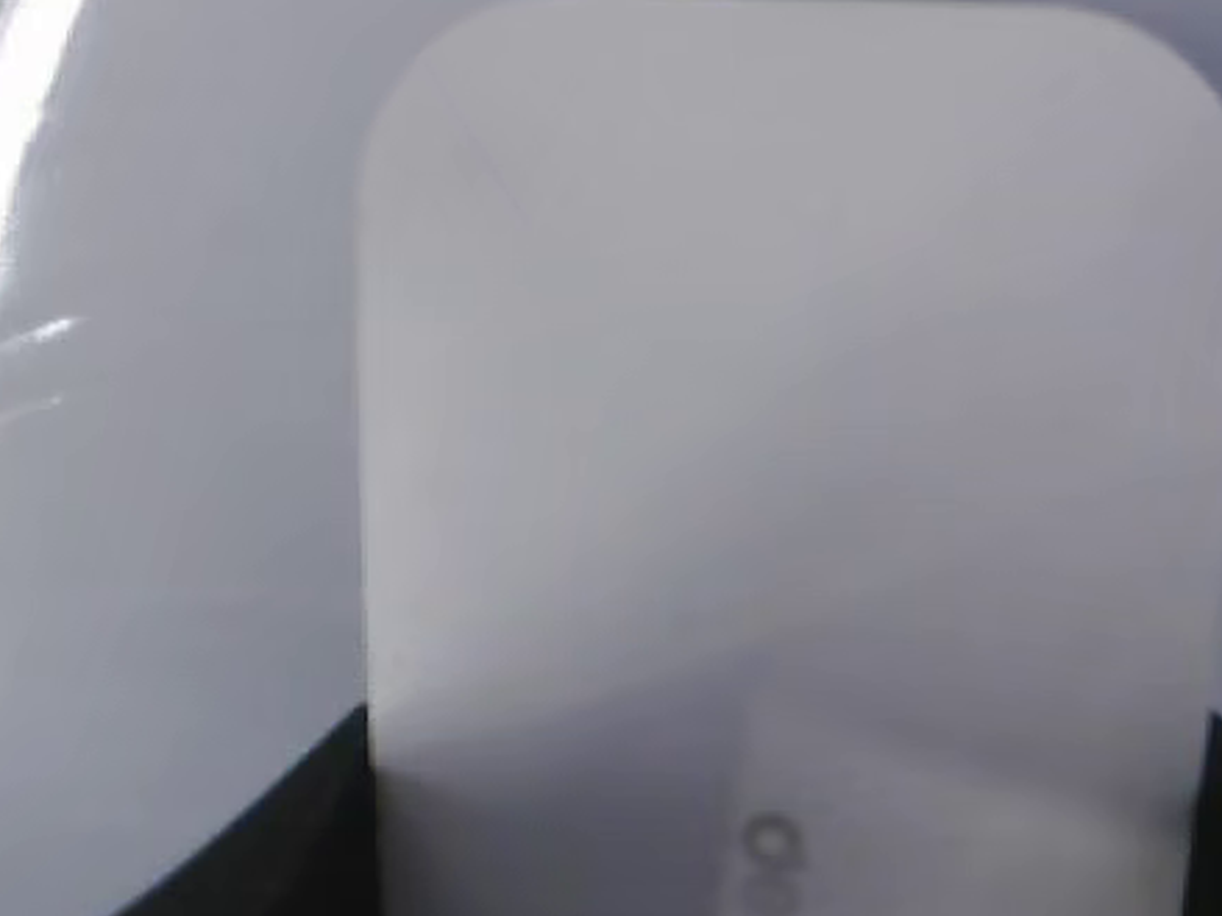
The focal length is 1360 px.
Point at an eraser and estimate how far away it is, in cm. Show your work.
Location: (808, 432)
Opposite edges: (366, 601), (1217, 601)
Apparent size = 1217 − 366 = 851 px
Actual size ≈ 6.1 cm
Depth = focal length × actual size ÷ apparent size = 1360 × 6.1 ÷ 851 = 9.7 cm
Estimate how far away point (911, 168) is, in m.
0.091
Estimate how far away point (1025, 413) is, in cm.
9.4
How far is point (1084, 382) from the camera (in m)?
0.093
